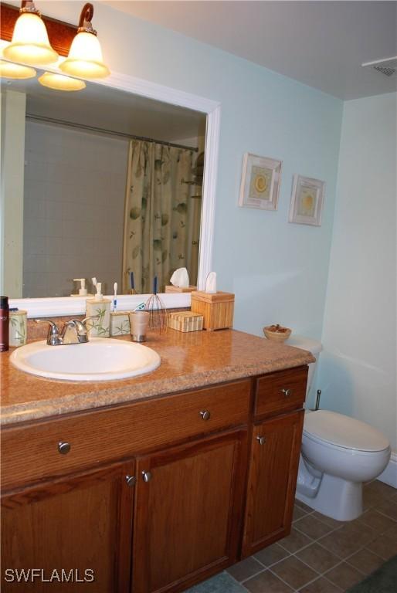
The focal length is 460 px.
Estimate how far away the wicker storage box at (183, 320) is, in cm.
198.3
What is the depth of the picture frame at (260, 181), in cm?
232.3
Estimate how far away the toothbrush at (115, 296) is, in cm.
189.6
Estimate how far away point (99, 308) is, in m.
1.75
